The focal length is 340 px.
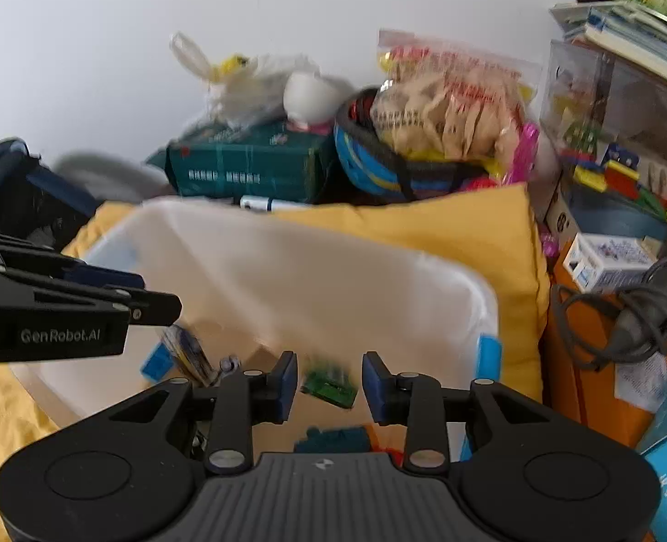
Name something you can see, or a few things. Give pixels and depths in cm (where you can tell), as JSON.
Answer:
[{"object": "green toy car", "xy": [329, 381], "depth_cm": 27.8}, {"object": "blue-and-yellow toy car", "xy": [186, 351]}, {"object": "cable", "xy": [645, 320]}]

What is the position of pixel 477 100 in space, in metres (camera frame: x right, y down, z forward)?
(0.178, -0.213, 0.359)

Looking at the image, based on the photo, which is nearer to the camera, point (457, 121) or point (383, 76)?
point (457, 121)

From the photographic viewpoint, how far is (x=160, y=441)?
0.183ft

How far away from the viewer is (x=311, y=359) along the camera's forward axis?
0.959 ft

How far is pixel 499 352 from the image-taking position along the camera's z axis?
145 mm

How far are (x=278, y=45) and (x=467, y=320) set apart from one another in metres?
0.571

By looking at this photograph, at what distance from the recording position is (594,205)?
344mm

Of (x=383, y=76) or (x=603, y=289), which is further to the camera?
(x=383, y=76)

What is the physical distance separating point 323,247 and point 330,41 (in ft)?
1.533

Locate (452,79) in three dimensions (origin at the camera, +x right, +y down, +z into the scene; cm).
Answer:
(15.7, -25.3, 38.1)

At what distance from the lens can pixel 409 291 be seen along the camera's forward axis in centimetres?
20.9

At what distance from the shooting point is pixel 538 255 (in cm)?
32.1

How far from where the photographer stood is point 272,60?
0.448m

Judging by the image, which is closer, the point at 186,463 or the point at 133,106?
the point at 186,463

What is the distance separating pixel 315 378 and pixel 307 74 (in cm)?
42.9

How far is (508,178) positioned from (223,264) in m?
0.336

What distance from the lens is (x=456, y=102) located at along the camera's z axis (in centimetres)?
36.8
